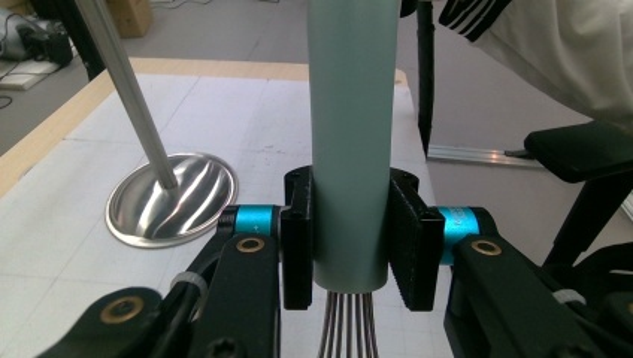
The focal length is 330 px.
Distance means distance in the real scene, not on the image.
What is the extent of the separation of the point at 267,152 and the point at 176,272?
19.0 centimetres

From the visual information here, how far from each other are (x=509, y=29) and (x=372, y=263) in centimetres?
34.6

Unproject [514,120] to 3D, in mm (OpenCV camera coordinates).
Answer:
(936, -281, 1527)

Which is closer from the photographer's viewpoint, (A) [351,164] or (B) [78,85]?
(A) [351,164]

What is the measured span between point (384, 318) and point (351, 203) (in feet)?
0.741

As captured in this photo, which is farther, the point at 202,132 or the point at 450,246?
the point at 202,132

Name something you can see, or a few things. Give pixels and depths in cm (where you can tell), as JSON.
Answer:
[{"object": "handle", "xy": [348, 140], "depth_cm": 8.8}, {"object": "wires", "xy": [347, 328]}]

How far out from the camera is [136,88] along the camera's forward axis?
28.5 centimetres

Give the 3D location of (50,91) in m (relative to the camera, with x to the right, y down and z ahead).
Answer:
(-1.450, -0.476, 1.746)

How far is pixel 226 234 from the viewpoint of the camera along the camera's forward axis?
0.080 meters

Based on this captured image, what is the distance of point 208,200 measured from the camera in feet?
1.212

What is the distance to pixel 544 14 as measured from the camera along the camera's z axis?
0.306 m

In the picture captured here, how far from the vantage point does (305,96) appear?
538 mm

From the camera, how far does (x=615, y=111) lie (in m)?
0.329

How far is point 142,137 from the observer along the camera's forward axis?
313mm

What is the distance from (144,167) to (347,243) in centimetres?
38.9

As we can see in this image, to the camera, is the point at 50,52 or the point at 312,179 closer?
the point at 312,179

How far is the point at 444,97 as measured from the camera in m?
1.654
